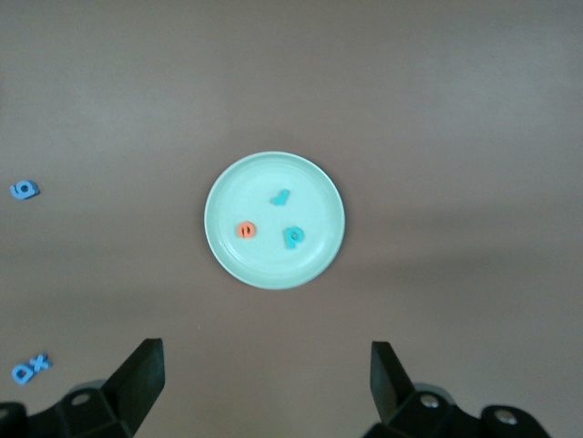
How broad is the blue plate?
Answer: ~7.8 inches
